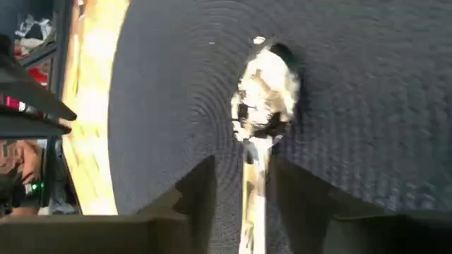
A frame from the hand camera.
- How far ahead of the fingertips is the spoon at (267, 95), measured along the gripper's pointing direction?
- About 27 mm
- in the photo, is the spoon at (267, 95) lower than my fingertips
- No
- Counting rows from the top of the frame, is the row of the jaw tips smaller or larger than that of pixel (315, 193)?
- Smaller
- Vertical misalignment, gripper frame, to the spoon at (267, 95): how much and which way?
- Up 28 mm
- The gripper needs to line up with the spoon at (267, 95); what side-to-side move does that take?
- Right 12 mm
